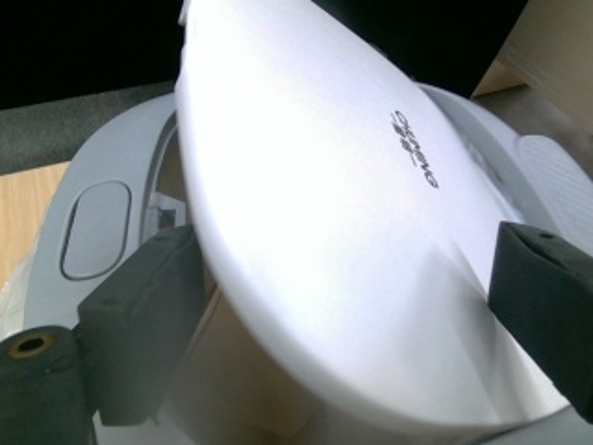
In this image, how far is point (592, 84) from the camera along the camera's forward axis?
1.276 metres

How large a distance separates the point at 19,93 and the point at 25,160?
233mm

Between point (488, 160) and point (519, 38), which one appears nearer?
point (488, 160)

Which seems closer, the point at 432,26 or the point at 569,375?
the point at 569,375

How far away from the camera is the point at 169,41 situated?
1.395 meters

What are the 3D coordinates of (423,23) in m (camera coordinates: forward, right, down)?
(1.231, 0.395, -0.620)

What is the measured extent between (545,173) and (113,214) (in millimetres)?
173

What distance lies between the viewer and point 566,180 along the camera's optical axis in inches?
6.52

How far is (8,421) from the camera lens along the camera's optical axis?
0.164 ft

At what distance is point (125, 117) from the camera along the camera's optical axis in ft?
0.593

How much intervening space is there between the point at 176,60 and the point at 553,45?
1319 mm

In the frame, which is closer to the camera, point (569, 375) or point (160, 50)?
point (569, 375)

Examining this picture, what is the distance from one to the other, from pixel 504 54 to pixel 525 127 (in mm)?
330

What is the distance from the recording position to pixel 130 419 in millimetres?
71

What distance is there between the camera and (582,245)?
14.5cm

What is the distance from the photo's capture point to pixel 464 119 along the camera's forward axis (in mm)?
192

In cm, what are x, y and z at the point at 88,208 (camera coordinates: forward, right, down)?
(14.6, -7.4, -0.5)
